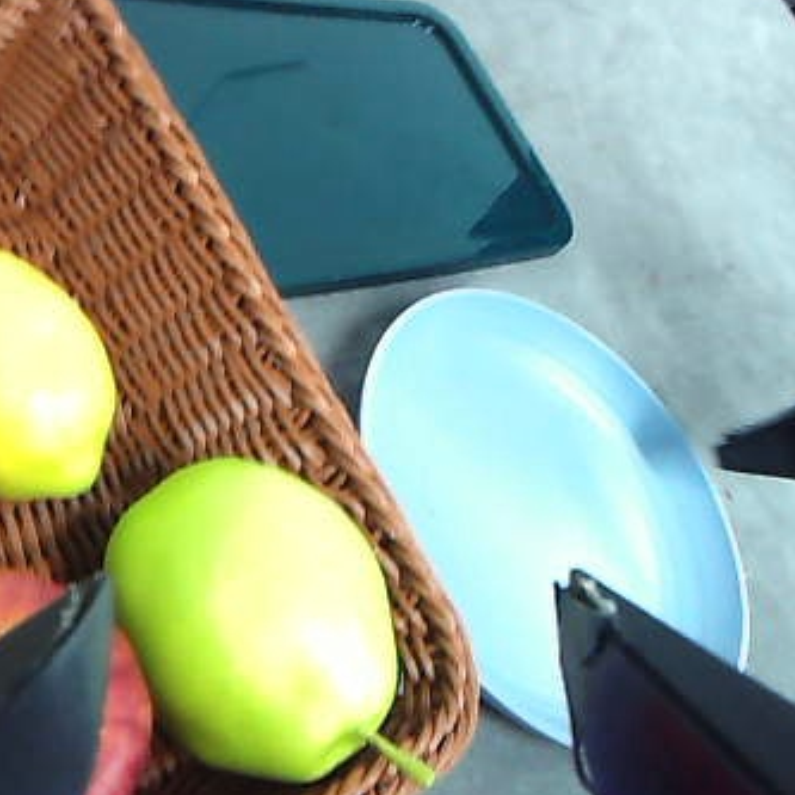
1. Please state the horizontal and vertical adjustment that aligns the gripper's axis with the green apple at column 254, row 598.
2.0 centimetres to the left, then 6.7 centimetres down
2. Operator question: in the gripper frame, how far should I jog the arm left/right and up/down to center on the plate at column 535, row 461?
8.6 centimetres to the right, then 12.3 centimetres down
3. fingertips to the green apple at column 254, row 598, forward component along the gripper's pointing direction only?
roughly 11.4 centimetres
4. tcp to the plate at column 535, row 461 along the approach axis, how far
roughly 31.8 centimetres
